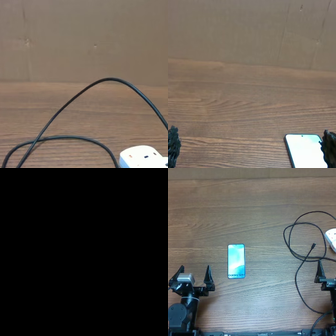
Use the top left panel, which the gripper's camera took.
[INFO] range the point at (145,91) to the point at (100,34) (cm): 20
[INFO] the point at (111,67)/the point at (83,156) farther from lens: point at (111,67)
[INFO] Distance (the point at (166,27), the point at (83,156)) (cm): 42
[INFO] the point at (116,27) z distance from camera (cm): 57
